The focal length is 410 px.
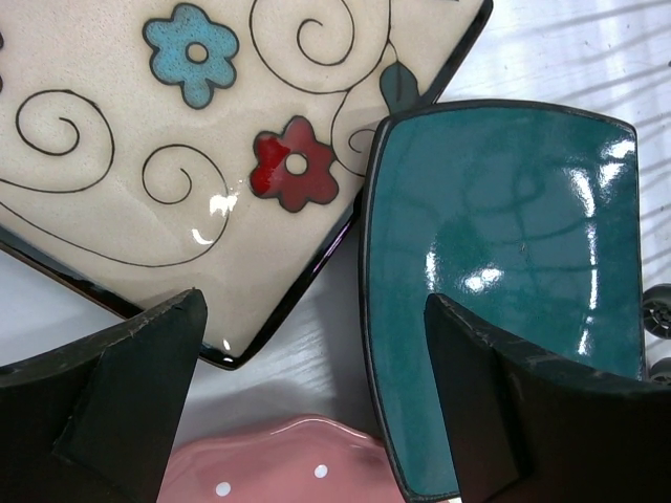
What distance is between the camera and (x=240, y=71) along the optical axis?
0.167 meters

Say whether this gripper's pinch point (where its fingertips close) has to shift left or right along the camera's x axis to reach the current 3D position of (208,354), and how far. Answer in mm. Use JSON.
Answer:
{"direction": "left", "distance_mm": 42}

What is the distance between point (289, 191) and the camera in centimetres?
17.4

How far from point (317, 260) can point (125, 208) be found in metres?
0.077

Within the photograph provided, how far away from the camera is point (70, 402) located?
74mm

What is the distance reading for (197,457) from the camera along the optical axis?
0.517 ft

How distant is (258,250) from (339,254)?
40 millimetres

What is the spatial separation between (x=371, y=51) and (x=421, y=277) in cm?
10.4

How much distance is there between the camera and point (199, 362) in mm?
173

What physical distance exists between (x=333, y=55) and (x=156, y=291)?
0.124 m

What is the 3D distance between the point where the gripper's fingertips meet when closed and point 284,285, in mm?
26

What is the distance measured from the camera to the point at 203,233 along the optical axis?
16.5cm

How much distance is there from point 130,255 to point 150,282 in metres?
0.013

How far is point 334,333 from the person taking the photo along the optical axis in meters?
0.193

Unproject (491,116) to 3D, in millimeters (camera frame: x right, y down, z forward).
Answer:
(77, -66, 193)

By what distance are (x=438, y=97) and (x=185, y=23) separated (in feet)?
0.400

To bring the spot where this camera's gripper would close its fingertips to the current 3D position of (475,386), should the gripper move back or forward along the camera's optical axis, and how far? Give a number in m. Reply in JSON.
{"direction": "back", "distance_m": 0.054}

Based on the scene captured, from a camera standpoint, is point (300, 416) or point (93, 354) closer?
point (93, 354)

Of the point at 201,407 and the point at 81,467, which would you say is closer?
the point at 81,467

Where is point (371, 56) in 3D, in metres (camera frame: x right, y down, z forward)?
(0.020, -0.090, 0.184)

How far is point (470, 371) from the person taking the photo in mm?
99

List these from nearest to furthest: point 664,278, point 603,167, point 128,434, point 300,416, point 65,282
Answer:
point 128,434 → point 65,282 → point 300,416 → point 603,167 → point 664,278

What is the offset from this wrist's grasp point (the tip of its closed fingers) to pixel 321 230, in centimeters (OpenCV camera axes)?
(0.3, -2.8, 2.6)

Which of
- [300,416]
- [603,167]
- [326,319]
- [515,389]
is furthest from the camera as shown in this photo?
[603,167]

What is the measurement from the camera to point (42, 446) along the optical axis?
6.8 cm

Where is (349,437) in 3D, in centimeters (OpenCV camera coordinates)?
(1.0, 8.1, 18.2)

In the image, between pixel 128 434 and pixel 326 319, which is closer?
pixel 128 434
